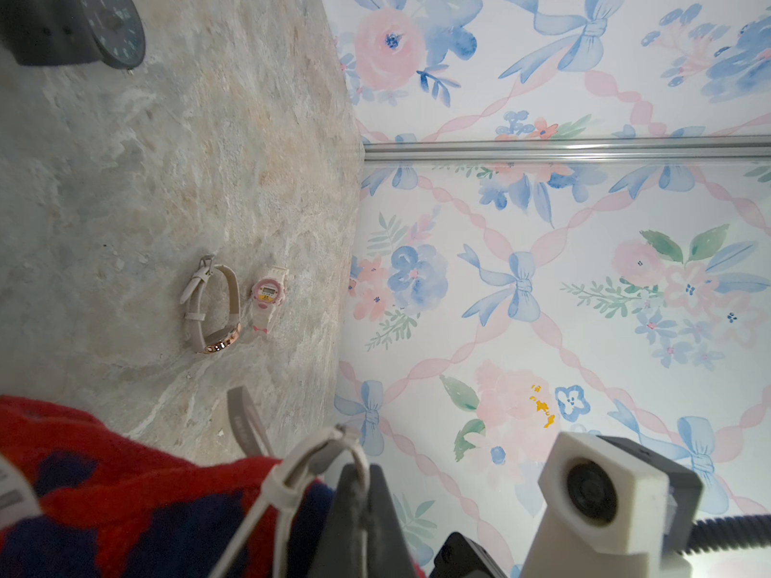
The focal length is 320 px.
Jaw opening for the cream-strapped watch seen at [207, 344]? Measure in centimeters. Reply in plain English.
The cream-strapped watch seen at [207, 344] measures 4.5 cm across.
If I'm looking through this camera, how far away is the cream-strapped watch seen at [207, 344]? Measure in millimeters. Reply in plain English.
The estimated depth of the cream-strapped watch seen at [207, 344] from the camera is 247 mm.
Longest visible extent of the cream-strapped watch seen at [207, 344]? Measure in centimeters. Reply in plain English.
The longest visible dimension of the cream-strapped watch seen at [207, 344] is 6.5 cm.
